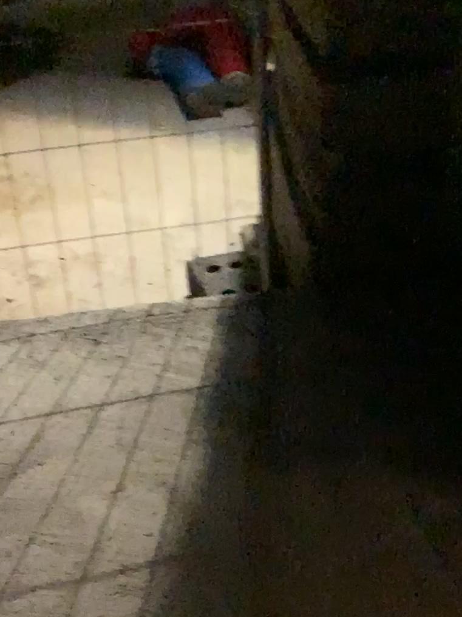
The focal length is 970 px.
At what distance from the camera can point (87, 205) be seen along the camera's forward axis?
4.43 m

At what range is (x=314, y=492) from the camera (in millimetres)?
2058

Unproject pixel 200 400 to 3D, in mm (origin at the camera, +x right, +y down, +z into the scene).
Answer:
(-76, 233, 2427)

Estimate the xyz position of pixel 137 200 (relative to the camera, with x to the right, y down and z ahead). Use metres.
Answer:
(-0.43, -0.49, 4.47)

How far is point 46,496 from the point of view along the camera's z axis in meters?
2.12

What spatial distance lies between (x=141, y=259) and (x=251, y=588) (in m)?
2.24

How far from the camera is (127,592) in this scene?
6.04 ft

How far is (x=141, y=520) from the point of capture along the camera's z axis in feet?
6.65

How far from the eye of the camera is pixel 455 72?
9.13ft

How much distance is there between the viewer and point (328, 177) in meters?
3.00

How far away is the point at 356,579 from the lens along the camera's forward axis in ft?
5.97

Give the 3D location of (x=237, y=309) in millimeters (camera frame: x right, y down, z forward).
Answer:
(19, 5, 2841)

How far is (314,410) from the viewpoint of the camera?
235cm
